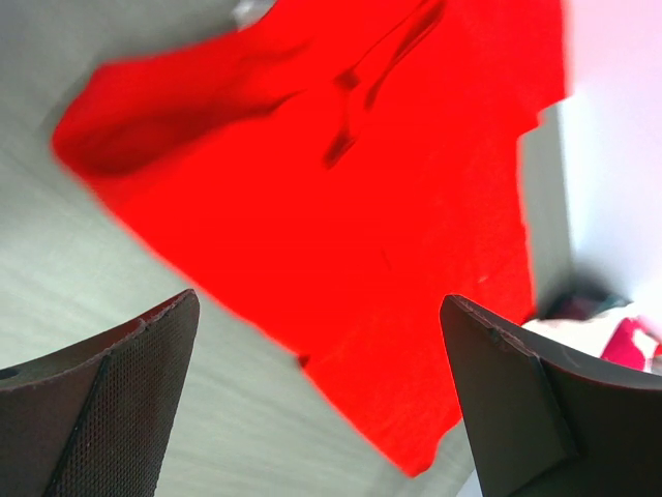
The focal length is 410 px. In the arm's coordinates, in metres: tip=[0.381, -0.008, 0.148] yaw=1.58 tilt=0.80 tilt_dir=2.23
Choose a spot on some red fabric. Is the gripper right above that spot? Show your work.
Red fabric: at (316, 159)
Spot straight below the gripper: (187, 212)
Error right in the picture ≈ 0.094 m
Error up in the picture ≈ 0.019 m
Picture right, in the arm's axes = (cos(yaw), sin(yaw)) = (cos(1.58), sin(1.58)) = (-0.009, 1.000)
Picture up, in the arm's axes = (-sin(yaw), cos(yaw)) = (-1.000, -0.009)
Move = error right × picture right + error up × picture up = 0.094 × (-0.009, 1.000) + 0.019 × (-1.000, -0.009) = (-0.020, 0.094) m
New position = tip + move = (0.381, -0.008) + (-0.020, 0.094) = (0.361, 0.086) m
Distance to move = √((-0.020)² + 0.094²) = 0.096 m
Lined up (within 0.02 m)? 0.096 ≥ 0.02, so no
